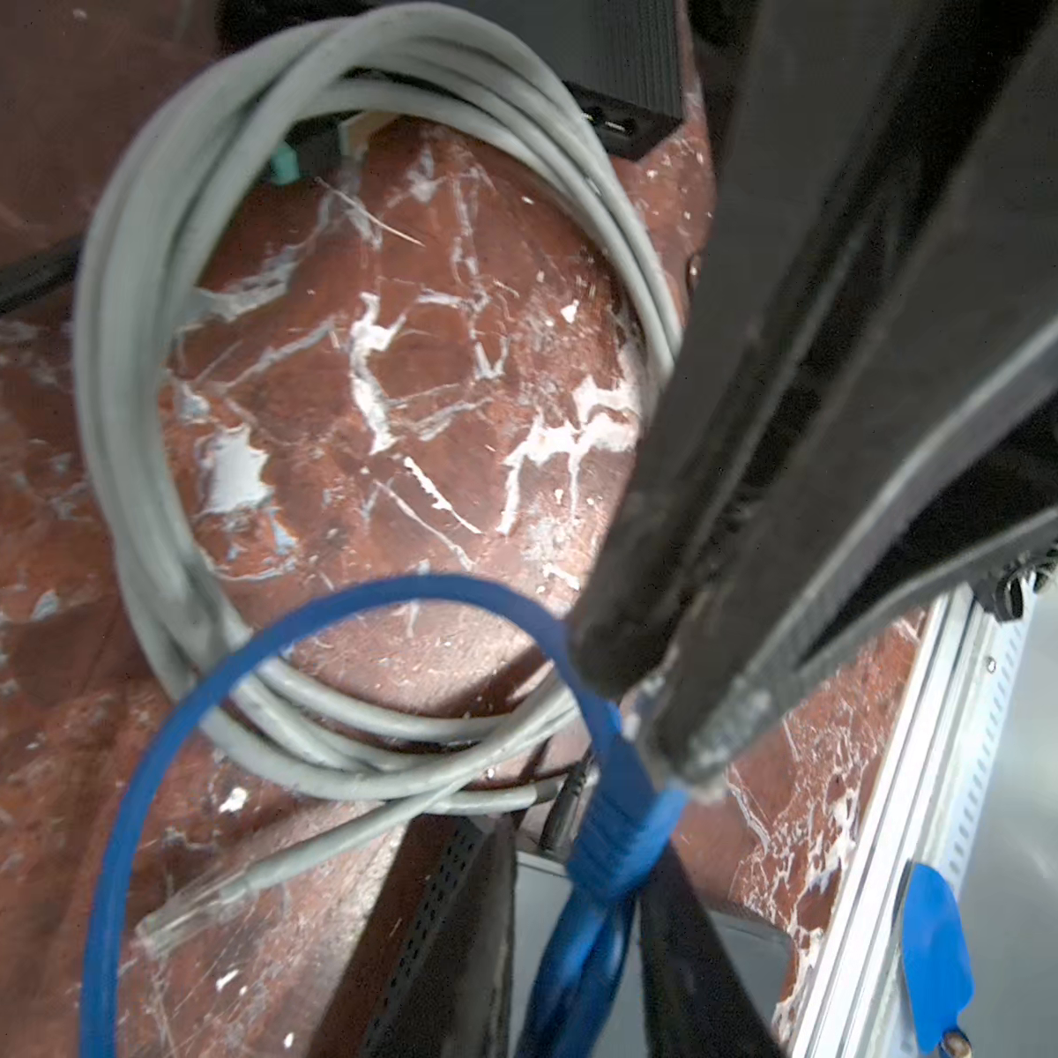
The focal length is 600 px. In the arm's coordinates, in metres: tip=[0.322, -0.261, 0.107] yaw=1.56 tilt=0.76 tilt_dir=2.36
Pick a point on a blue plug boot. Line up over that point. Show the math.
Blue plug boot: at (628, 825)
Spot straight below the gripper: (572, 871)
Offset right in the image ≈ -0.002 m
Offset up in the image ≈ 0.013 m
Image right, in the arm's axes = (cos(yaw), sin(yaw)) = (cos(1.56), sin(1.56)) = (0.011, 1.000)
Image up, in the arm's axes = (-sin(yaw), cos(yaw)) = (-1.000, 0.011)
Move = offset right · image right + offset up · image up = -0.002 · (0.011, 1.000) + 0.013 · (-1.000, 0.011) = (-0.013, -0.002) m
Goal = tip + move = (0.322, -0.261) + (-0.013, -0.002) = (0.309, -0.263) m
Distance to move = √((-0.013)² + (-0.002)²) = 0.013 m
Lined up to begin with (within 0.02 m)? 0.013 < 0.02, so yes
